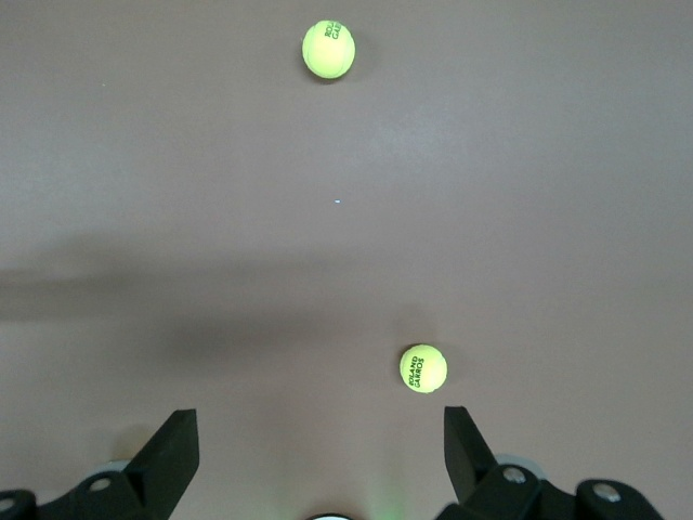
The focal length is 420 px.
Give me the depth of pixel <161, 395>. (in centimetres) Roughly 66.4 cm.
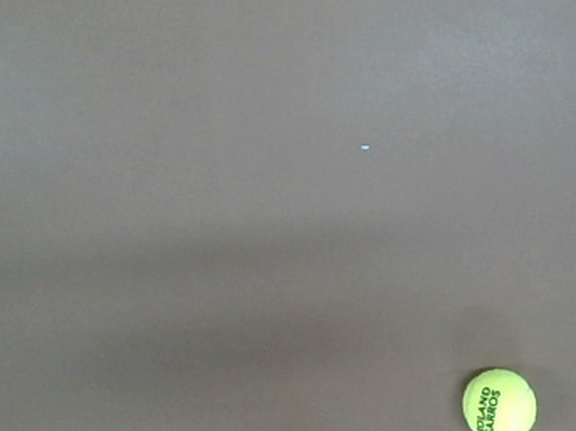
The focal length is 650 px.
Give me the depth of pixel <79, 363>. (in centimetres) Roughly 68.2 cm.
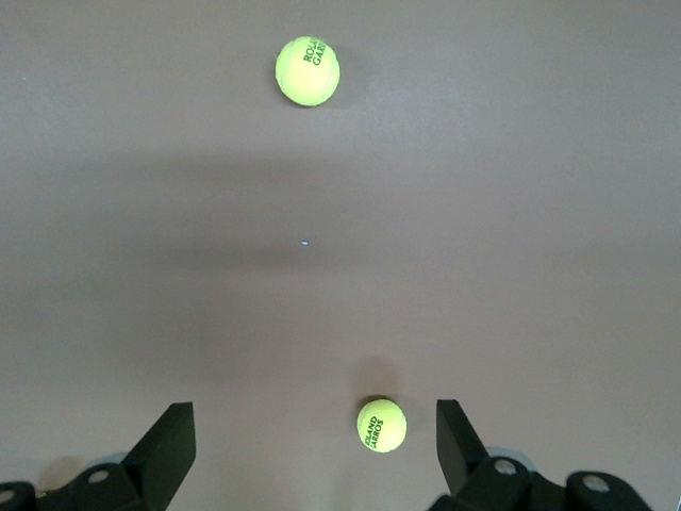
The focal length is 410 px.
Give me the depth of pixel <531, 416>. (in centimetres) Roughly 61.8 cm.
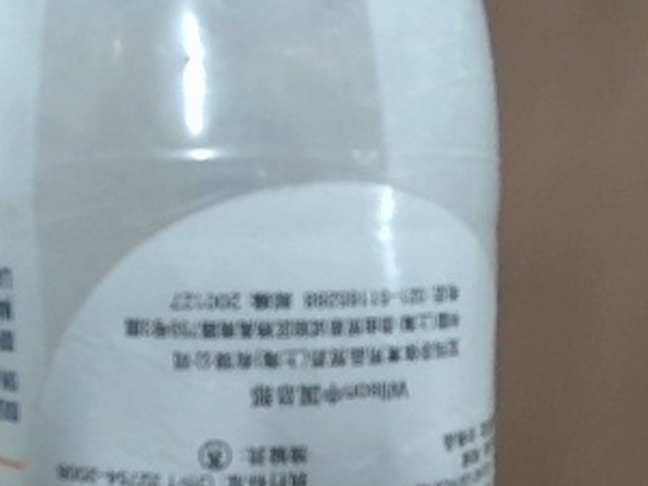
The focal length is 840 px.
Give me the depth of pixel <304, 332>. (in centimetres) Roughly 9.1 cm.
